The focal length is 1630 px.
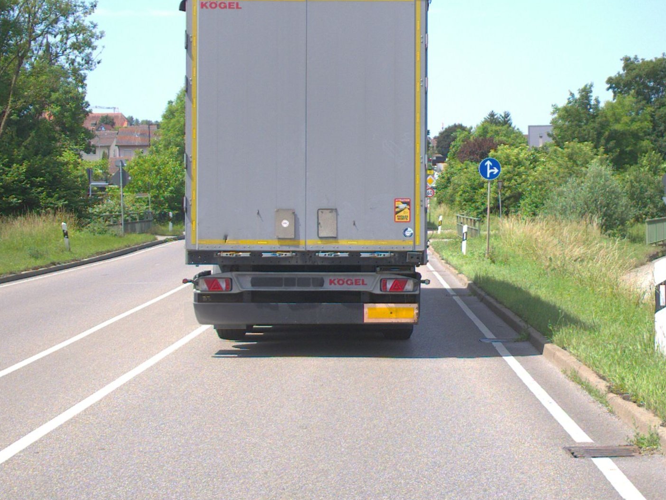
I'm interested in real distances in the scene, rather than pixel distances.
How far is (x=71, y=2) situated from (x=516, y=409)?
59.8 m

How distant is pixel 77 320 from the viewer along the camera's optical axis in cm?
2356

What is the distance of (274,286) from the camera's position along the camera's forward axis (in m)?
16.7

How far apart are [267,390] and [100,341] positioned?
19.8 feet

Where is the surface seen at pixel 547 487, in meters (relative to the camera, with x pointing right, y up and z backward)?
(1.21, -1.33, -9.12)

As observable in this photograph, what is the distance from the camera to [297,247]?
16.6 m

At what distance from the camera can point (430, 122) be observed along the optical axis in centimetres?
1658

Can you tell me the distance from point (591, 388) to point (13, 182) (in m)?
51.2

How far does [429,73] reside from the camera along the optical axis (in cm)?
1657

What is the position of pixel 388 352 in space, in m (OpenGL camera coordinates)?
(0.64, -1.16, -18.53)

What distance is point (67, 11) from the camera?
2761 inches

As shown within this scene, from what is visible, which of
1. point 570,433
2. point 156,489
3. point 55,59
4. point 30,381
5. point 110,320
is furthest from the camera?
point 55,59

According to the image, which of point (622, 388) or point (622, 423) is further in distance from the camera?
point (622, 388)

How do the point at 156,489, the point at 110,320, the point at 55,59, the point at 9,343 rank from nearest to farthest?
1. the point at 156,489
2. the point at 9,343
3. the point at 110,320
4. the point at 55,59

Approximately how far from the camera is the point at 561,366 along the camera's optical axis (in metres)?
16.7

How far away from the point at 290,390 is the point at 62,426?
10.2 feet

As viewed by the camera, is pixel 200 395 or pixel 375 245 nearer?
pixel 200 395

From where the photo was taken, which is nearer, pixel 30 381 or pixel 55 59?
pixel 30 381

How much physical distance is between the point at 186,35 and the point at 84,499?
849 centimetres

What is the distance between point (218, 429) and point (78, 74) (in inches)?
2344

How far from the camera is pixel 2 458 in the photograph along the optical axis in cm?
1031

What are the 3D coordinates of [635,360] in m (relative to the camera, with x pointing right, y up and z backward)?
(2.67, -0.97, -14.33)

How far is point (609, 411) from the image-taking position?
506 inches
